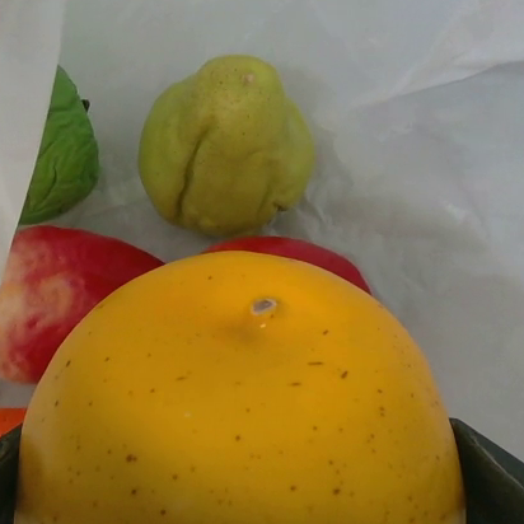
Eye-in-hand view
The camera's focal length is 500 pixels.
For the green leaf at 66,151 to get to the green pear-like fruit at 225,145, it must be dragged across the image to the right.
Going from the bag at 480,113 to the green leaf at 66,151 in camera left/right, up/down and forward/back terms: 18 centimeters to the left, 3 centimeters down and 3 centimeters back.
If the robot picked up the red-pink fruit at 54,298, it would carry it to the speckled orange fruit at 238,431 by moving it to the right in the frame.
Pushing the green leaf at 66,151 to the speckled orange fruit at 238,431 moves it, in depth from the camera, closer
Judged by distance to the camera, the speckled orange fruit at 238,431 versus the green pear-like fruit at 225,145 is closer.
